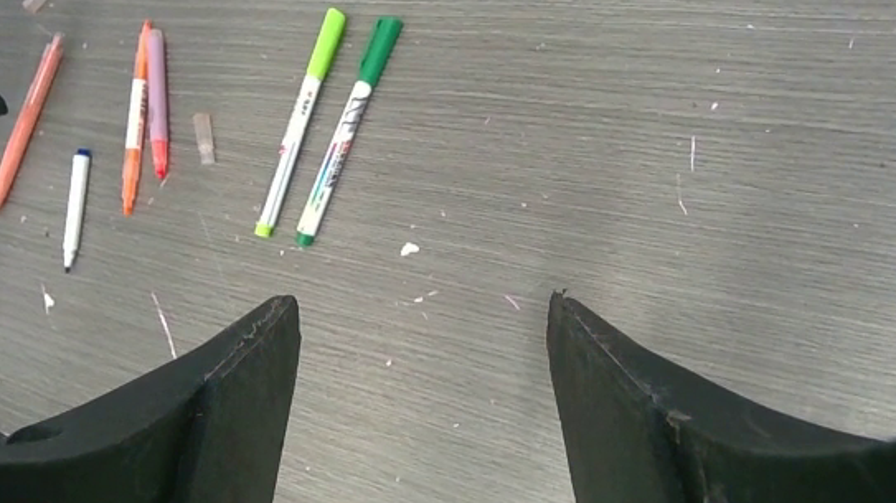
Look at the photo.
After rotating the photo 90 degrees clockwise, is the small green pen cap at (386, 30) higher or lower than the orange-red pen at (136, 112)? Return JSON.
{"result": "lower"}
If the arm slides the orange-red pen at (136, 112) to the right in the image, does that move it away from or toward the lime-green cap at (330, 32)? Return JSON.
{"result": "toward"}
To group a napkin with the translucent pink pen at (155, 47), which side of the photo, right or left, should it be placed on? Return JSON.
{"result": "left"}
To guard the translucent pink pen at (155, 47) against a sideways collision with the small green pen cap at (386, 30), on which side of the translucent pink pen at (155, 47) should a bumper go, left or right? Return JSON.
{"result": "right"}
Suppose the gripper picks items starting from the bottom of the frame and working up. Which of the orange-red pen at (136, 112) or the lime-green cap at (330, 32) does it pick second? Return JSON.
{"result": "the lime-green cap"}
